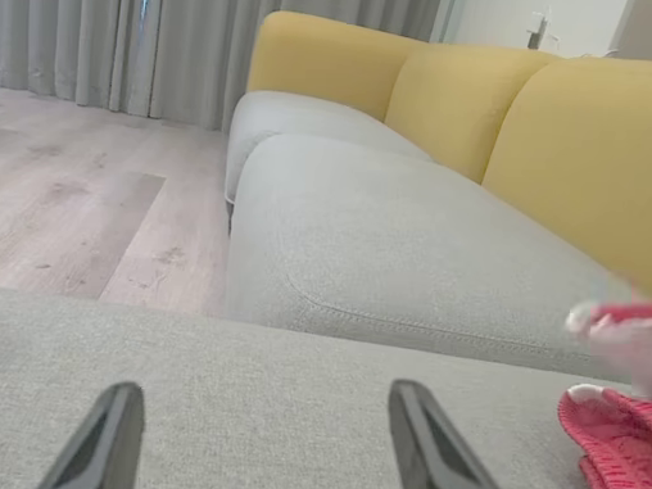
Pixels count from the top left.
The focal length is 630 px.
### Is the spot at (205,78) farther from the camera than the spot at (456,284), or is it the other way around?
Ranking the spot at (205,78) and the spot at (456,284) by depth, the farther comes out as the spot at (205,78).

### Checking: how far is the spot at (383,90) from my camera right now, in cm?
From the lens, the spot at (383,90) is about 283.7 cm away.

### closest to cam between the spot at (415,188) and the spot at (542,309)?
Out of the spot at (415,188) and the spot at (542,309), closest to the camera is the spot at (542,309).

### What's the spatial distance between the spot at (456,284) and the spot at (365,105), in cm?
Going straight from the spot at (456,284) to the spot at (365,105) covers 221.3 cm.

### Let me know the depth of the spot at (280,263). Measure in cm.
From where the picture was taken, the spot at (280,263) is about 72.8 cm away.

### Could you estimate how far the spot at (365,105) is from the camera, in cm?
In this image, the depth of the spot at (365,105) is roughly 284.6 cm.

